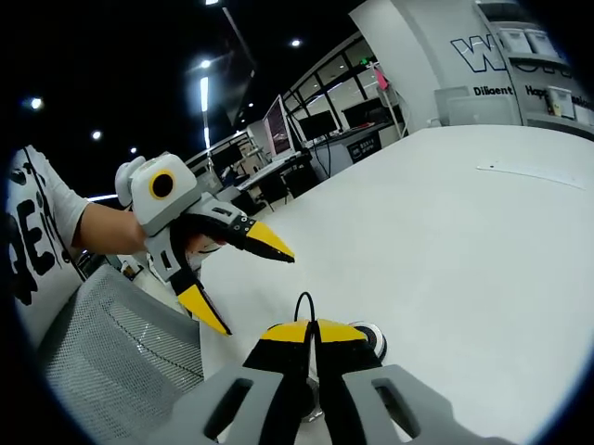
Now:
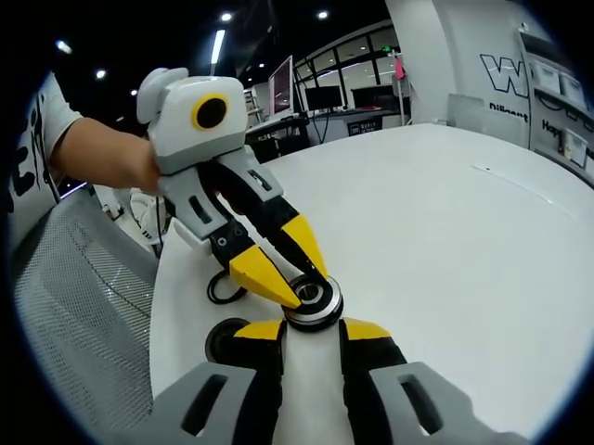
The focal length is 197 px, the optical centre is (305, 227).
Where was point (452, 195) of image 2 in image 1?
[460, 207]
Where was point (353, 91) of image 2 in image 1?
[344, 112]
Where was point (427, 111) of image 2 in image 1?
[419, 114]
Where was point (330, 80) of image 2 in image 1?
[320, 105]
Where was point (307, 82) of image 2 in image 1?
[298, 113]
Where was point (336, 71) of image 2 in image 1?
[323, 96]
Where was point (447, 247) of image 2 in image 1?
[463, 266]
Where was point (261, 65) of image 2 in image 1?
[250, 105]
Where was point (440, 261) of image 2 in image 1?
[458, 282]
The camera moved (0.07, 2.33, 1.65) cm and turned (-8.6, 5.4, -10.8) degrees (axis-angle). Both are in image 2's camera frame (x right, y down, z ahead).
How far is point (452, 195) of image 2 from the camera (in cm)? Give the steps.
Same point in image 1: (460, 207)
Lens distortion: too large to triangulate
Estimated depth ≈ 21.3 cm
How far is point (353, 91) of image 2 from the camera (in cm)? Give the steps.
Same point in image 1: (344, 112)
Lens distortion: too large to triangulate
Estimated depth ≈ 282.5 cm
